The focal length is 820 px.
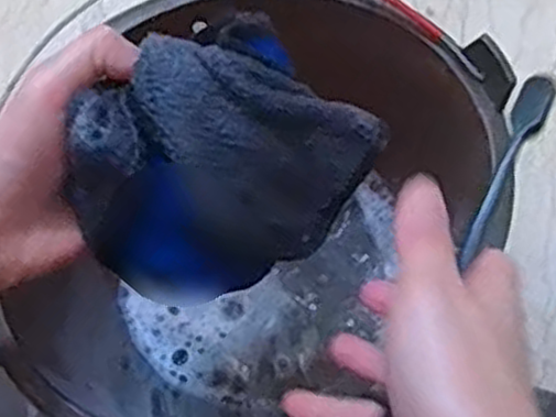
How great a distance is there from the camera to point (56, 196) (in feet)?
1.118

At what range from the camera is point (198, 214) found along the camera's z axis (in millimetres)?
343

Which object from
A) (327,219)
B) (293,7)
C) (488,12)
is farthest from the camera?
(488,12)

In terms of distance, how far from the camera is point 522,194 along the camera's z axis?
62.2cm

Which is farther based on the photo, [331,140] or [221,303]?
[221,303]

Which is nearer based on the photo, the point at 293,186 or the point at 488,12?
the point at 293,186

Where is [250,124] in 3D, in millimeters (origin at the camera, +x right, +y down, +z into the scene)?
(-11, -34, 337)

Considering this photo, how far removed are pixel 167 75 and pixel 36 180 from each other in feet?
0.226

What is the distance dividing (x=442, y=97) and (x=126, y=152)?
0.273 metres

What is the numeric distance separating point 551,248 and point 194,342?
271 mm

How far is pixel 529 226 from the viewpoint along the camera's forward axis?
61.5 cm

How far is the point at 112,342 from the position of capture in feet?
1.876

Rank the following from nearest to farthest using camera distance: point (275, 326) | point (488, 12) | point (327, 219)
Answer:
point (327, 219) → point (275, 326) → point (488, 12)

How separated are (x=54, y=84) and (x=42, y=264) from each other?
7.8 centimetres

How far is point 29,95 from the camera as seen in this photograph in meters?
0.330

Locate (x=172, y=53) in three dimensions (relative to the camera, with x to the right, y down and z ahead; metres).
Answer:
(-0.043, -0.063, 0.333)

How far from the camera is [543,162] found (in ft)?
2.065

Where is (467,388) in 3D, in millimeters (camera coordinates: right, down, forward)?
(53, 51, 231)

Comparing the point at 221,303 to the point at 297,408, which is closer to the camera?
the point at 297,408

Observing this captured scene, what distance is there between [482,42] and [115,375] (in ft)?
1.075

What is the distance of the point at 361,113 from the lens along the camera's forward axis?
0.357 m

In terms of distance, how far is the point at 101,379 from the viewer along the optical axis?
22.30 inches

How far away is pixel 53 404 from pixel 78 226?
0.112m
